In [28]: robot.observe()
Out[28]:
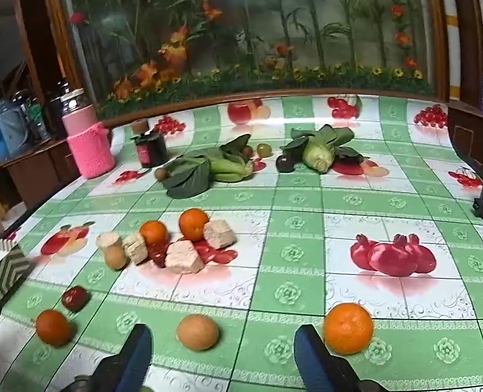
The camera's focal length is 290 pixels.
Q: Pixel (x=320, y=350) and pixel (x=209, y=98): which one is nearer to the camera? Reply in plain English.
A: Pixel (x=320, y=350).
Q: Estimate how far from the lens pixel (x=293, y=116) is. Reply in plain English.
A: Its depth is about 0.57 m.
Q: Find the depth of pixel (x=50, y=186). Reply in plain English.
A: I'd say 1.39 m.
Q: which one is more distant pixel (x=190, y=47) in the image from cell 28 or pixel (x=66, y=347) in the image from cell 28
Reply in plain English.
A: Farther: pixel (x=190, y=47) in the image from cell 28
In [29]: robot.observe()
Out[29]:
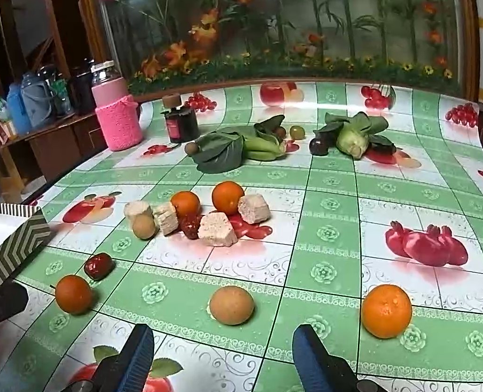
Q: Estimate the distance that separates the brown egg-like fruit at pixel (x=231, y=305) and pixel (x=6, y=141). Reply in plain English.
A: roughly 2.15 m
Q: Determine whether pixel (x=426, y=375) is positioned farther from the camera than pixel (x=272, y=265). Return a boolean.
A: false
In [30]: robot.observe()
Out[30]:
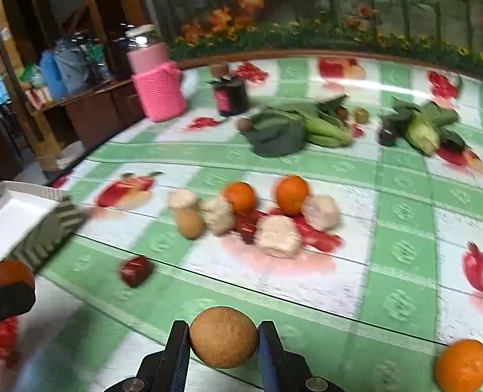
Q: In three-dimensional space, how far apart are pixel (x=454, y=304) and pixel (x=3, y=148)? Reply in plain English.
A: About 4.09 m.
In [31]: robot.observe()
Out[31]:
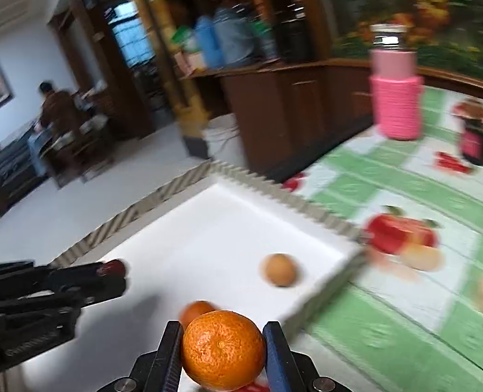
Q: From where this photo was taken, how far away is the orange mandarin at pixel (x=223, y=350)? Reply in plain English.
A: About 0.09 m from the camera.
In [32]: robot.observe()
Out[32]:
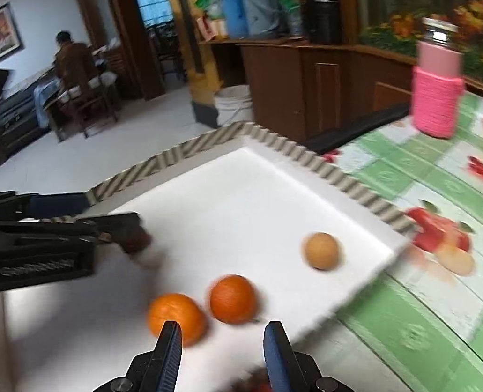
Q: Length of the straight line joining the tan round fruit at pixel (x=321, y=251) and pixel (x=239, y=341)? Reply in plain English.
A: ~0.08 m
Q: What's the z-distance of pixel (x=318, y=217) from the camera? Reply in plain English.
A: 0.24 m from the camera.
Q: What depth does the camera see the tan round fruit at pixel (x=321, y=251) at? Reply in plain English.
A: I'd say 0.19 m.
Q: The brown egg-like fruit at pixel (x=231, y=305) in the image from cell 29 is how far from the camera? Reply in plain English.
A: 0.17 m.
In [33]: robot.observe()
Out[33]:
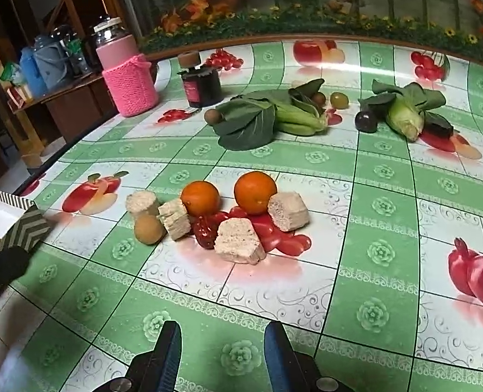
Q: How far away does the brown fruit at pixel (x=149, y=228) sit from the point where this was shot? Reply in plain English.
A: I'd estimate 0.21 m.
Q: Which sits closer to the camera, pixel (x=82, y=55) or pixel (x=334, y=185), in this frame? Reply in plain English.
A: That would be pixel (x=334, y=185).
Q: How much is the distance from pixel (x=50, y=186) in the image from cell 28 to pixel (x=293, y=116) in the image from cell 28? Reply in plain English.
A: My estimate is 1.43 m.
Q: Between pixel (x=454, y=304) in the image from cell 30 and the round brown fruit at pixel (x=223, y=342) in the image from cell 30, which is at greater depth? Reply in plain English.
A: That's pixel (x=454, y=304) in the image from cell 30.
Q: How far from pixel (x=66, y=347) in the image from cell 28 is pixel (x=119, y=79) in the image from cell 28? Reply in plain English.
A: The distance is about 1.46 m.
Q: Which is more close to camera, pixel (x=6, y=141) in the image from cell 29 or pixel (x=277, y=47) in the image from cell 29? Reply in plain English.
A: The closer one is pixel (x=277, y=47) in the image from cell 29.
